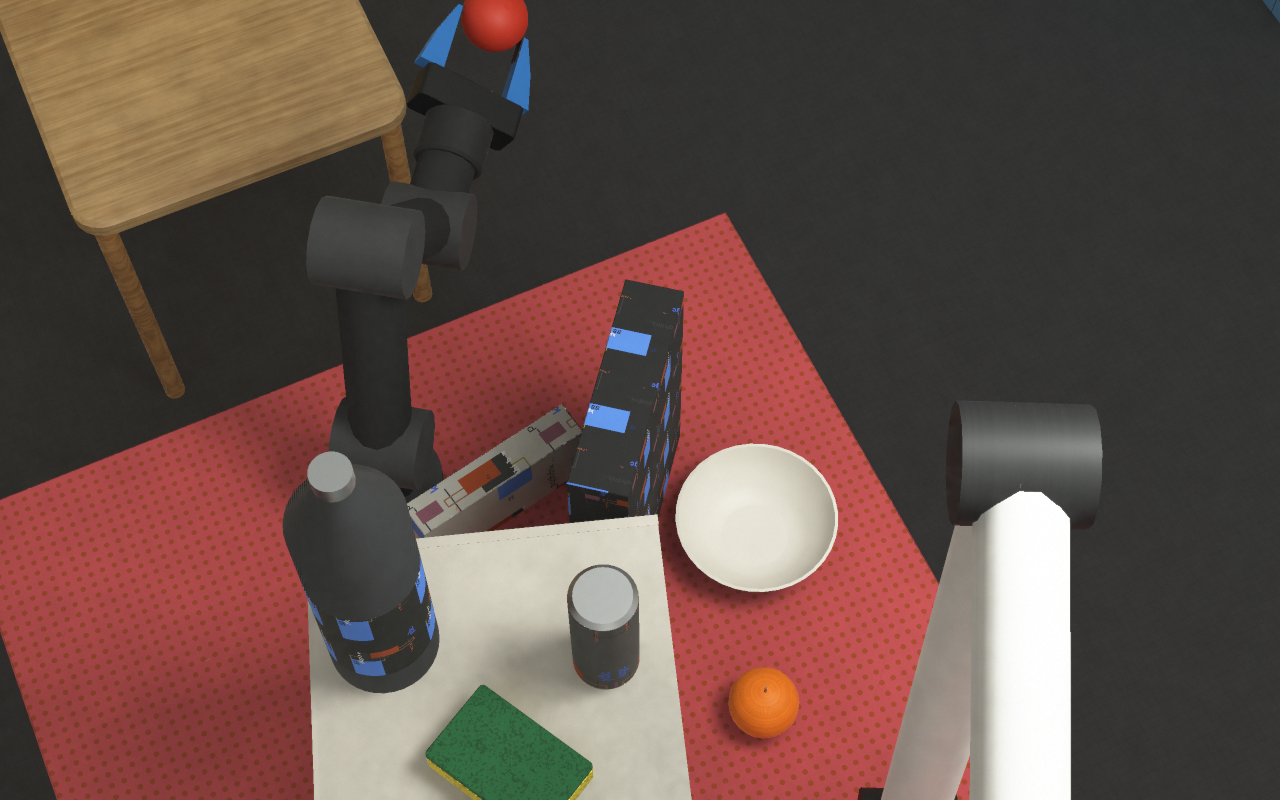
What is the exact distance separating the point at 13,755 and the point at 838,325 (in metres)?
1.279

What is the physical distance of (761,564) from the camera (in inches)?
77.38

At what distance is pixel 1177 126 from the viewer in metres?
3.105

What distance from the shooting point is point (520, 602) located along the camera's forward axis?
1.637 meters

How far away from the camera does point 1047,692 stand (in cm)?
115.3

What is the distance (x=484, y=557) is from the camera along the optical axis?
65.18 inches

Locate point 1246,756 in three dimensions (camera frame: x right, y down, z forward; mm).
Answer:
(789, 464, 2641)

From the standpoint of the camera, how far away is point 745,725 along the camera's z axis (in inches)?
72.96

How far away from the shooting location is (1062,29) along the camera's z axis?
3192 millimetres

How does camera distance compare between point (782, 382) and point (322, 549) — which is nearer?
point (322, 549)

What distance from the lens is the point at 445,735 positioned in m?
1.556

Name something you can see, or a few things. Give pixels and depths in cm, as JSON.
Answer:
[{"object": "box", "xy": [632, 410], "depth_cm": 172.9}, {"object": "bottle", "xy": [362, 573], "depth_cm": 139.6}]

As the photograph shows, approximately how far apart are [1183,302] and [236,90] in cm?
138.2

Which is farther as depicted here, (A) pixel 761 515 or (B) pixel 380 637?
(A) pixel 761 515

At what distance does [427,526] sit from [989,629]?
83.0cm

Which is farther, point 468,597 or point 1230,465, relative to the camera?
point 1230,465

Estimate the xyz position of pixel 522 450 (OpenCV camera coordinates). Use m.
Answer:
(-0.112, 0.048, 1.934)

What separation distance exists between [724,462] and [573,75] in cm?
131.7
